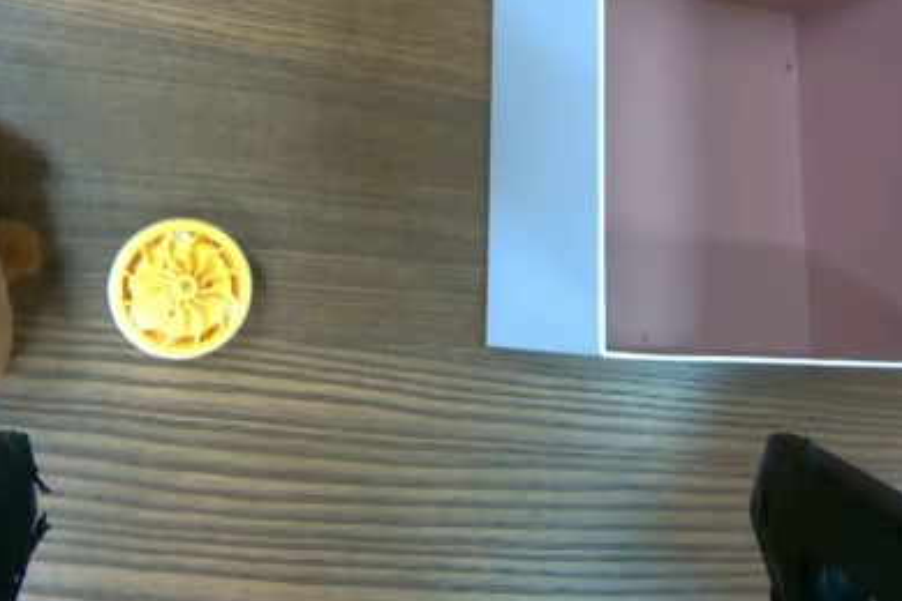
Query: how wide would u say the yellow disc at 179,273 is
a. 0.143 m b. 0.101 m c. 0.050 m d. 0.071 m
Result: c
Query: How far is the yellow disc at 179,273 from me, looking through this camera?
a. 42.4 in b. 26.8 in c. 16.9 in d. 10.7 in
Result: d
